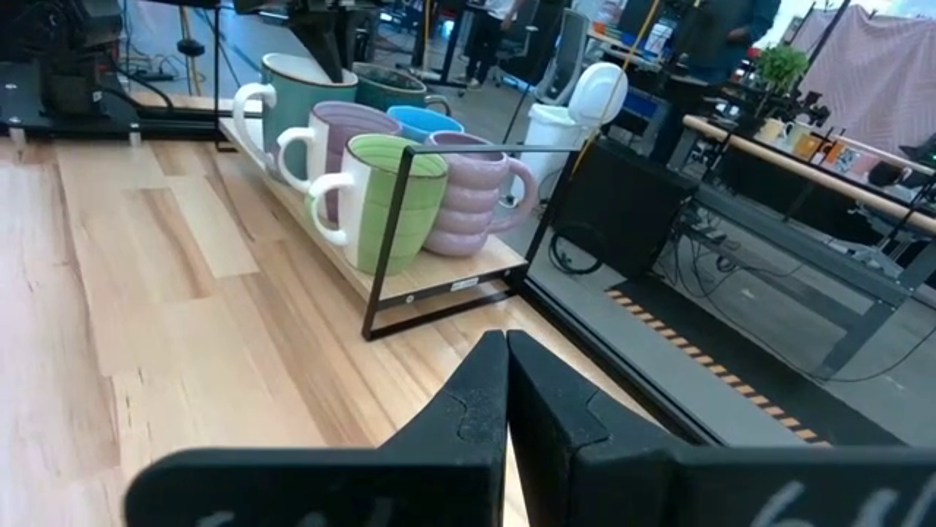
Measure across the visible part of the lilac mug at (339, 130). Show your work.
Actual span: about 10.7 cm
Opposite edges: (279, 168), (374, 109)
Apparent span = sqrt((374 - 279)^2 + (168 - 109)^2) = 112 px
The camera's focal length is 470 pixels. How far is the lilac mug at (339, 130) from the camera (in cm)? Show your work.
Distance = focal length * actual span / apparent span = 470 * 10.7 / 112 = 44.9 cm
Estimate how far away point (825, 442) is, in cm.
179.1
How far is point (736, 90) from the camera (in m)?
2.43
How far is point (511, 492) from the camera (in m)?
0.33
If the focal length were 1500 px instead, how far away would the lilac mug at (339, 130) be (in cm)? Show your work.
Distance = focal length * actual span / apparent span = 1500 * 10.7 / 112 = 143.3 cm
